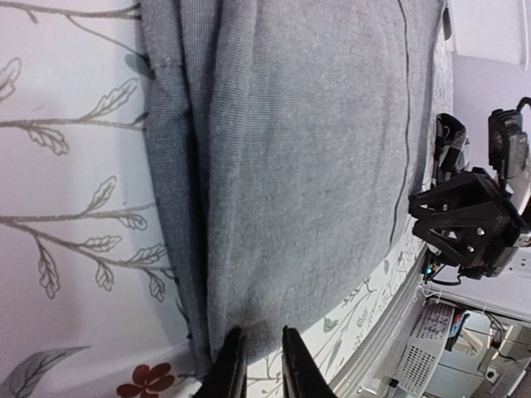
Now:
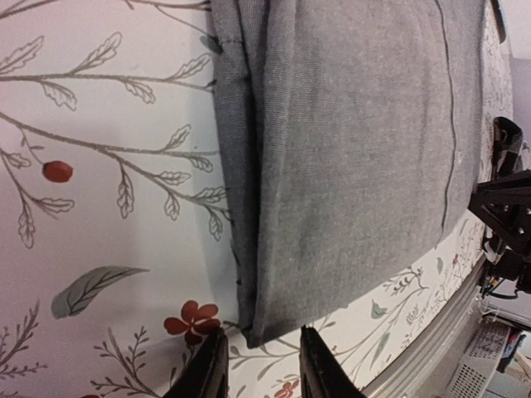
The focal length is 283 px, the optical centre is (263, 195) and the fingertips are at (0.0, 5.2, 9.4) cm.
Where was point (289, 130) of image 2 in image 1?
[240, 181]
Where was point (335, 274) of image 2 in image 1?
[281, 308]
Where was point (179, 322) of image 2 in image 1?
[132, 386]
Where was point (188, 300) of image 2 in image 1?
[138, 365]
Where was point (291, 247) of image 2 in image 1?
[239, 296]
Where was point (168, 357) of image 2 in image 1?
out of view
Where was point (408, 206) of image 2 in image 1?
[359, 233]
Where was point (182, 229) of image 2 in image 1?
[120, 298]
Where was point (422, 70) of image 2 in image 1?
[385, 88]
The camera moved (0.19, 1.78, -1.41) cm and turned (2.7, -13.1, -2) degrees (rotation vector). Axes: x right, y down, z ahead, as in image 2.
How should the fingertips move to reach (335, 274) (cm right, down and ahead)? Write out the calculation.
Same point in image 1: (281, 308)
Lens distortion: small
Corrected for the turn = (281, 308) rotated by (-2.7, 13.1, 2) degrees = (345, 331)
Disparity in y = 331 − 274 = 57 px
Pixels from centre = 331 − 195 = 136 px
Depth = (focal length × move down − pixels from centre × move ahead) / disparity = (283 × 1.78 − 136 × (-1.41)) / 57 = (503.74 − (-191.76)) / 57 = 695.5 / 57 = 12.2 cm
Right of the camera ≈ 3.3 cm
Down from the camera ≈ 3.6 cm
Offset = (right, down, depth) − fingertips = (3.3, 3.6, 12.2) − (0.0, 5.2, 9.4) = (3.3, -1.6, 2.8) cm
Between the fingers? no
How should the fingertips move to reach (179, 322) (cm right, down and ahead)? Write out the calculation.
Same point in image 1: (132, 386)
Lens distortion: too large to triangulate
Depth ≈ 8.4 cm
Right of the camera ≈ -2.7 cm
Down from the camera ≈ 4.2 cm
Offset = (right, down, depth) − fingertips = (-2.7, 4.2, 8.4) − (0.0, 5.2, 9.4) = (-2.7, -1.0, -1.0) cm
Between the fingers? maybe
